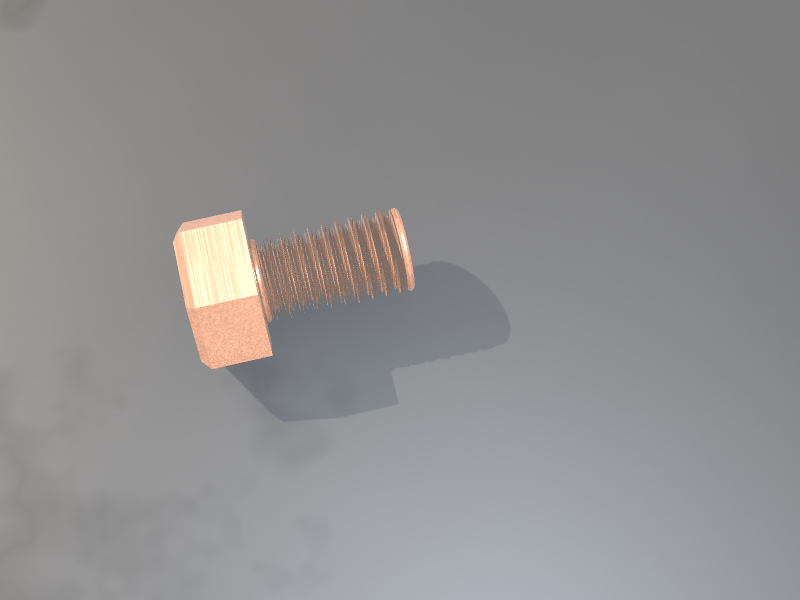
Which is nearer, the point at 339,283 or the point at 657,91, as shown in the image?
the point at 339,283

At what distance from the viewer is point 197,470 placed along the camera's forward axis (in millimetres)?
331

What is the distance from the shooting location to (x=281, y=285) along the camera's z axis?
323 millimetres

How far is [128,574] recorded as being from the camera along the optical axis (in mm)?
324

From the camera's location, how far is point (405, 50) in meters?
0.367

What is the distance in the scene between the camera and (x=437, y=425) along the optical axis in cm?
33.5

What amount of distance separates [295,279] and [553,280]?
2.50 inches

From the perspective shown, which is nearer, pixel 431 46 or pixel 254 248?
pixel 254 248

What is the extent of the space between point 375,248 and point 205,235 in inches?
1.48

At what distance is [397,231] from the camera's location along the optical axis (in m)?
0.324

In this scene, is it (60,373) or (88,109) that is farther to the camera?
(88,109)

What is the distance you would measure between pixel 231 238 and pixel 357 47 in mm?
76

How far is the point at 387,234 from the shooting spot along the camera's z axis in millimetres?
326

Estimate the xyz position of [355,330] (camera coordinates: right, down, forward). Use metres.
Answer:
(-0.010, 0.007, 0.342)

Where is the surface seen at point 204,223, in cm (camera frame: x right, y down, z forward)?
(-4.3, -1.7, 32.4)

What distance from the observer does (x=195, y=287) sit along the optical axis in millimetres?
313

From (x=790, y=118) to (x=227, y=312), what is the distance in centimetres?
14.9

